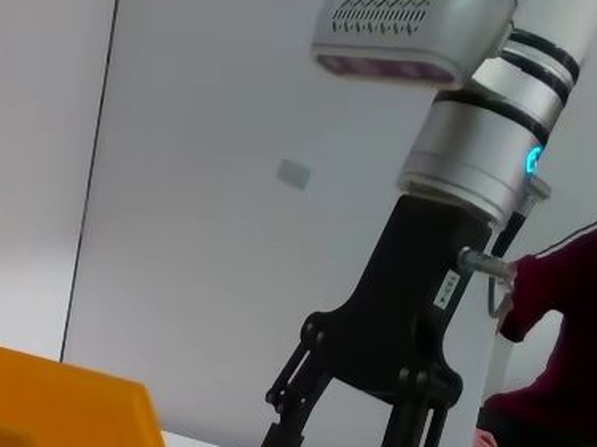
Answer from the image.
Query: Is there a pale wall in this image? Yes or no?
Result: Yes
